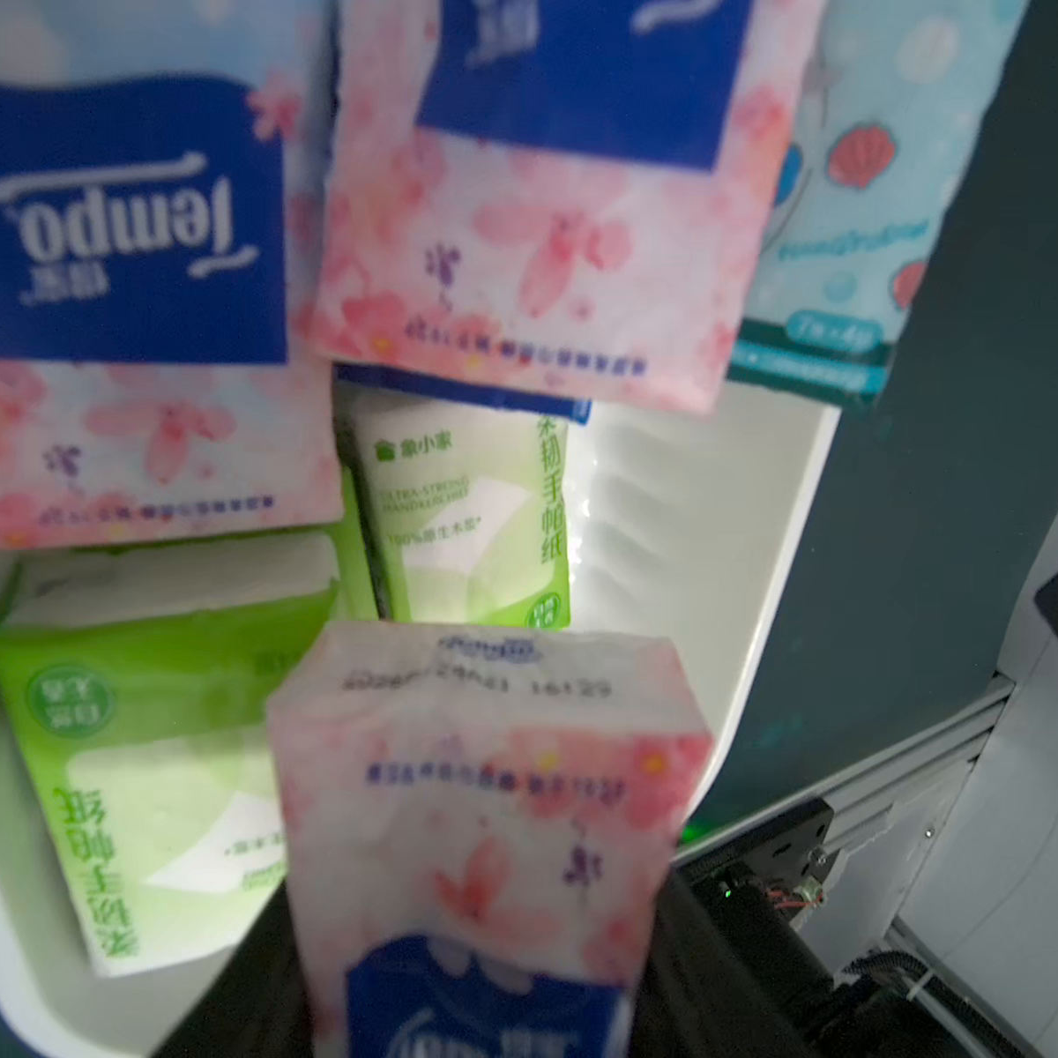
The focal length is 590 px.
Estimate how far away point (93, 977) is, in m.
0.11
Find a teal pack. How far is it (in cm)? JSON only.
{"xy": [900, 78], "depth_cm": 7.6}
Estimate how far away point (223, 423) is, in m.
0.08
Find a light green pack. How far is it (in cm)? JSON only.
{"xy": [459, 465], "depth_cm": 11.1}
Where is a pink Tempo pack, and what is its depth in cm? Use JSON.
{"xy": [488, 765], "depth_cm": 5.8}
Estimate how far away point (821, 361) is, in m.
0.09
